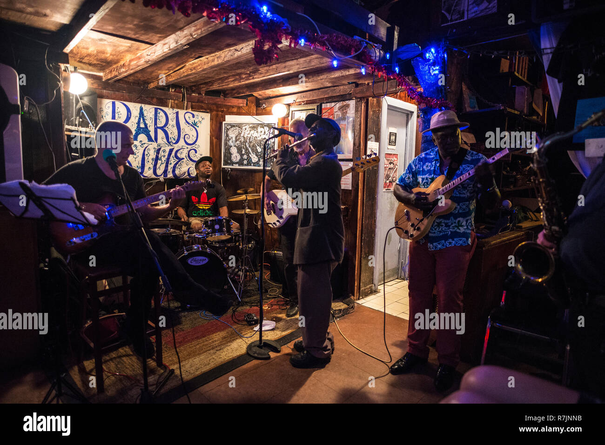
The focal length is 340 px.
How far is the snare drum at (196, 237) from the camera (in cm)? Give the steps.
Edge pixels: (184, 238), (206, 237)
Physical size across the view ≈ 31.0 cm
Apparent size = sqrt((206 - 184)^2 + (238 - 237)^2) = 22 px
Distance from the camera = focal length * physical size / apparent size = 340 * 31.0 / 22 = 479.1 cm
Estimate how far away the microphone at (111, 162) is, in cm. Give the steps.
Edge pixels: (103, 150), (117, 169)
Physical size across the view ≈ 17.1 cm
Apparent size = sqrt((117 - 103)^2 + (169 - 150)^2) = 24 px
Distance from the camera = focal length * physical size / apparent size = 340 * 17.1 / 24 = 242.3 cm
